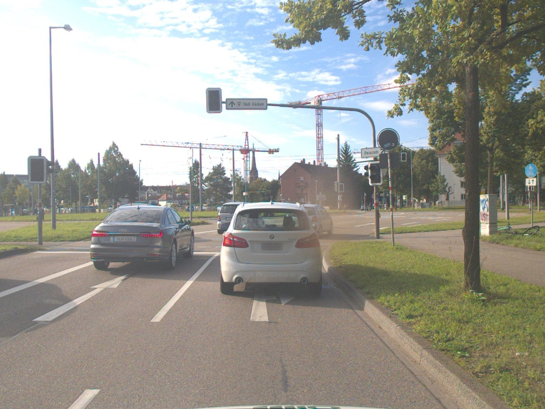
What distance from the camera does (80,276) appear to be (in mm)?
11655

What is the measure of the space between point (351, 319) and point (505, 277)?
3437 mm

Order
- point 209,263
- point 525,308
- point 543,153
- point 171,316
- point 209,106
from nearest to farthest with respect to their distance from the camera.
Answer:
point 525,308 < point 171,316 < point 209,263 < point 209,106 < point 543,153

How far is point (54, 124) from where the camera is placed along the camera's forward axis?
26387 mm

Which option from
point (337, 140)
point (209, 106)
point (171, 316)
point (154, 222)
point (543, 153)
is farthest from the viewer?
point (337, 140)

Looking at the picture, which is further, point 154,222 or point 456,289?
point 154,222

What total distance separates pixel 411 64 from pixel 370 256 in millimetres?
5381

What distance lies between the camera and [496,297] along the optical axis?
775 cm

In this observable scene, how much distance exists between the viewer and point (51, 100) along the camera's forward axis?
86.1 feet

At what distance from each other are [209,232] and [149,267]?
16106mm

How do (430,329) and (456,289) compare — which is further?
(456,289)

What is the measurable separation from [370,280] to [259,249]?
218cm

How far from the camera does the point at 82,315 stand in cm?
775

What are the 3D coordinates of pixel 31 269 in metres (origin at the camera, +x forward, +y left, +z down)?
(12.85, 5.65, 1.46)

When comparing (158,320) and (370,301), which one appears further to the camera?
(370,301)

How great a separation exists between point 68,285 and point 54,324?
346cm

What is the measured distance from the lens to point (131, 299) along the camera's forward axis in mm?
8942

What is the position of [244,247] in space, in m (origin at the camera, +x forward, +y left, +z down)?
(8.88, 0.46, 0.66)

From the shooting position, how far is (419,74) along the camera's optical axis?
9.69 metres

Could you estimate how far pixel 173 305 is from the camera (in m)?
8.57

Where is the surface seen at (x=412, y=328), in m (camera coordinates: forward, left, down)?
(6.26, -1.59, 1.34)

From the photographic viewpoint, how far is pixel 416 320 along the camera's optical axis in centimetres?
653

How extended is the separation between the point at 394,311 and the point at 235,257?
9.19ft
